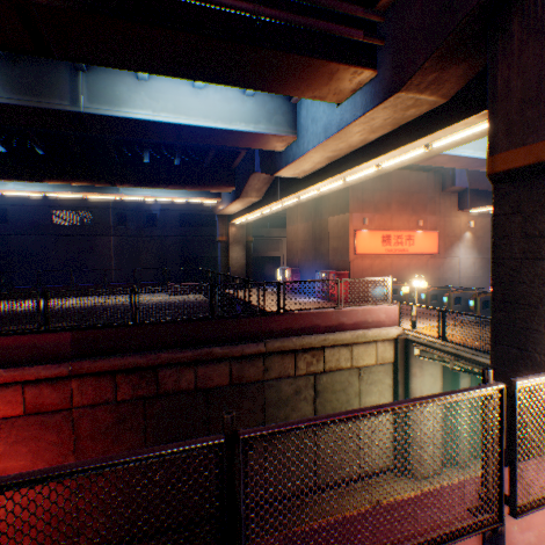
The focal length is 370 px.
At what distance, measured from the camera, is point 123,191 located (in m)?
27.9

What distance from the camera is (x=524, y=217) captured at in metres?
6.04

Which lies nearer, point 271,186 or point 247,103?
point 247,103

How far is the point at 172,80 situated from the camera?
1277 centimetres

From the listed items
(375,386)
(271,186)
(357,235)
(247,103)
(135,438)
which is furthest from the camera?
(357,235)

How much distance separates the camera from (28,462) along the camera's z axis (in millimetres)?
11584

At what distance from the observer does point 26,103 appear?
11.6 m

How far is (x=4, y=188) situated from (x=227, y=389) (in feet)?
73.6

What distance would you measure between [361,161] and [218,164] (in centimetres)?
1397

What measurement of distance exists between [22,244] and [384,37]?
42.0 metres

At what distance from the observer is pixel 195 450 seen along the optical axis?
219cm

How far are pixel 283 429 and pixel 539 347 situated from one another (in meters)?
5.63

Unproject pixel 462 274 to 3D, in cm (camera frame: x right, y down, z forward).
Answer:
(1416, 11, 2649)

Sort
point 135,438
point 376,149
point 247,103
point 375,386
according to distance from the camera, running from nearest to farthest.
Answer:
point 376,149 → point 135,438 → point 247,103 → point 375,386

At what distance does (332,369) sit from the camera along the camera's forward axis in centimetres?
1442

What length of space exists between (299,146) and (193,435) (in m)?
11.0

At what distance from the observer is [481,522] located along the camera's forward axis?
292 centimetres

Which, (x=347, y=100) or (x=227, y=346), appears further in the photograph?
(x=227, y=346)

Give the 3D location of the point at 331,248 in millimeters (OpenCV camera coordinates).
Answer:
(4268, -1711, 26127)

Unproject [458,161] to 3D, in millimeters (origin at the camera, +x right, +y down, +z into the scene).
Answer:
(9243, -5484, 17623)

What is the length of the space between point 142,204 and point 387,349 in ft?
124

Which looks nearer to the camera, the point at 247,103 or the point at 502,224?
the point at 502,224

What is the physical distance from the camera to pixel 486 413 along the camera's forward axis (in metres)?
2.86
